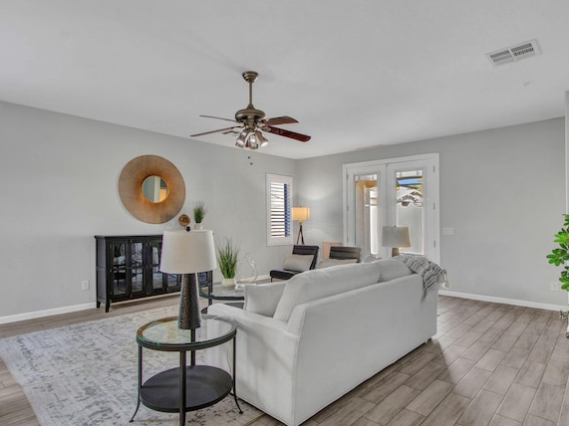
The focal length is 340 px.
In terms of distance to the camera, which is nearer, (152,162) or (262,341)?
(262,341)

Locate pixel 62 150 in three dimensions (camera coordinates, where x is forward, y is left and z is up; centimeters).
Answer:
(465, 305, 85)

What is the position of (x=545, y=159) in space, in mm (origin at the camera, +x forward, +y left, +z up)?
(4870, -3731, 759)

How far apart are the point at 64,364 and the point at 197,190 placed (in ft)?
11.9

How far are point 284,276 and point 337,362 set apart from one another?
10.4 feet

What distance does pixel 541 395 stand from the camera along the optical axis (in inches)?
97.6

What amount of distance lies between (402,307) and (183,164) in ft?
14.5

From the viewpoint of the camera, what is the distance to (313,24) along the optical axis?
8.23 ft

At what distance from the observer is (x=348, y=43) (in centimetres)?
277

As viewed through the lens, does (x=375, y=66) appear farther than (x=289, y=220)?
No

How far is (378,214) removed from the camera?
6.61 metres

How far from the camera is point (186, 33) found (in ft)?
8.62

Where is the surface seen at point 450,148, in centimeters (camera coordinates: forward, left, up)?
(576, -281, 108)

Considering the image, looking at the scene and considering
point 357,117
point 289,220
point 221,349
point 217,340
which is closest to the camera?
point 217,340

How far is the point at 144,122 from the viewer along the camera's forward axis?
5.08 meters

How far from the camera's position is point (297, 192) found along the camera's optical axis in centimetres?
807

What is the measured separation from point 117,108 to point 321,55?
9.52 ft

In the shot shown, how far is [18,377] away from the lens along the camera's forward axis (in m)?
2.76

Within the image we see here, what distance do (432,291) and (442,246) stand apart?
8.64ft

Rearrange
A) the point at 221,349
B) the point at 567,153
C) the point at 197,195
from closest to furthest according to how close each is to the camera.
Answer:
the point at 221,349 → the point at 567,153 → the point at 197,195

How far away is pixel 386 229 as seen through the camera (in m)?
4.89

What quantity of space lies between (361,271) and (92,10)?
2728mm
